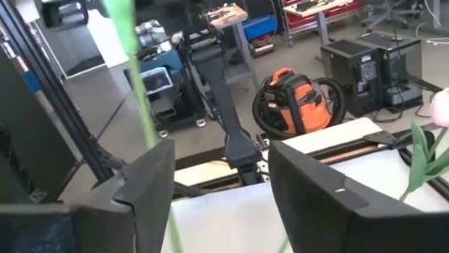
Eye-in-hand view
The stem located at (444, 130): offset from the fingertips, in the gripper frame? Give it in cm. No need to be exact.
In gripper coordinates, the offset from the fingertips to the stem located at (444, 130) is 28 cm to the right, 9 cm down and 19 cm forward.

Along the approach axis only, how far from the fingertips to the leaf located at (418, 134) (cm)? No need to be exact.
Along the gripper's pointing direction, the leaf located at (418, 134) lies ahead of the fingertips by 21 cm.

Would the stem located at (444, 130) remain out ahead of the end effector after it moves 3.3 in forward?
Yes.

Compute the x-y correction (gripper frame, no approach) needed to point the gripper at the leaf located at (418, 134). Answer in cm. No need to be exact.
The sideways and vertical offset from the gripper's axis to the leaf located at (418, 134) is 27 cm to the right and 10 cm down.

